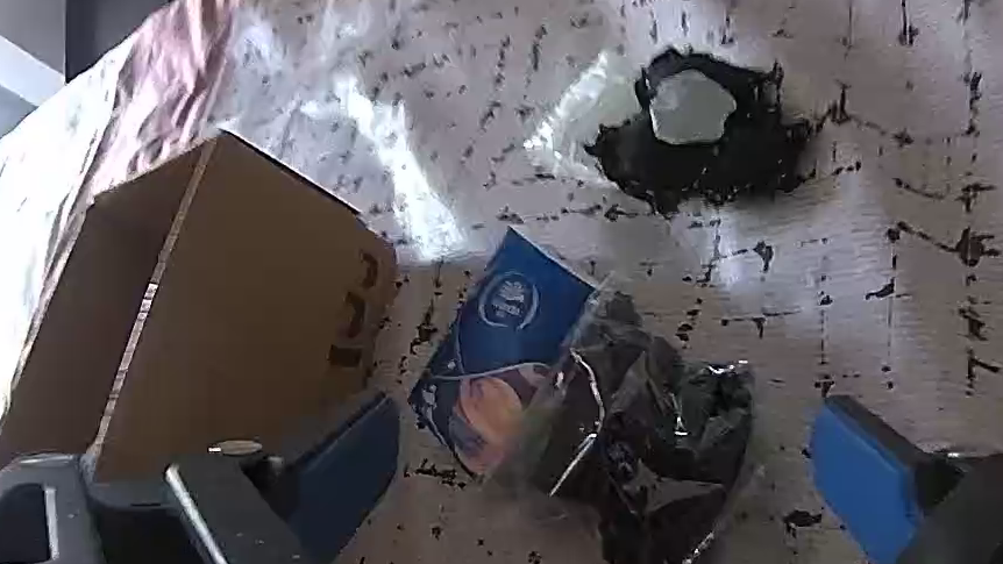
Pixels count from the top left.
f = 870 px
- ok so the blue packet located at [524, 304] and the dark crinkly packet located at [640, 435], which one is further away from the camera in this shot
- The blue packet
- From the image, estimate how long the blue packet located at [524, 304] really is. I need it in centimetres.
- 6.9 centimetres
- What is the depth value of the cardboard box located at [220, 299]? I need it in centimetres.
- 28.6 centimetres
